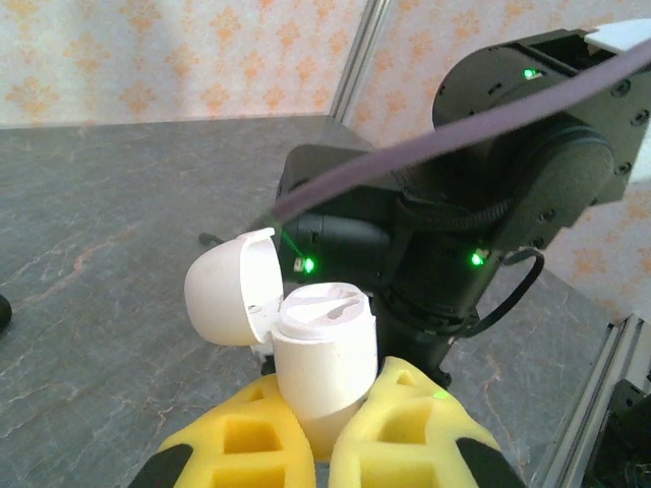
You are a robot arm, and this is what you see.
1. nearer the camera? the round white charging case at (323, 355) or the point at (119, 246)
The round white charging case at (323, 355).
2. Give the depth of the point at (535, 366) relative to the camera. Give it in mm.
498 millimeters.
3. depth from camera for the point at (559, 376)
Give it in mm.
497 millimeters.
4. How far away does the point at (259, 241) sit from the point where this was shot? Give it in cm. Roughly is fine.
8 centimeters.
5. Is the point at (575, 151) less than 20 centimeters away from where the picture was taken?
Yes.
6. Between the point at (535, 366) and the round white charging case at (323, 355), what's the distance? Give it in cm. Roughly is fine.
52 centimeters.
